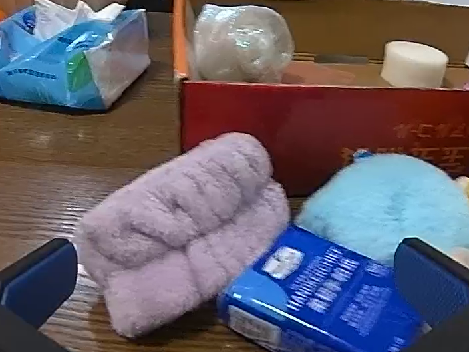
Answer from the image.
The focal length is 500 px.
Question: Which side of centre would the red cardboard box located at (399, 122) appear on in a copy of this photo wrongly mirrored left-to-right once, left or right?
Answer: left

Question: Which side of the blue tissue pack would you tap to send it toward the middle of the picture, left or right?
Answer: right

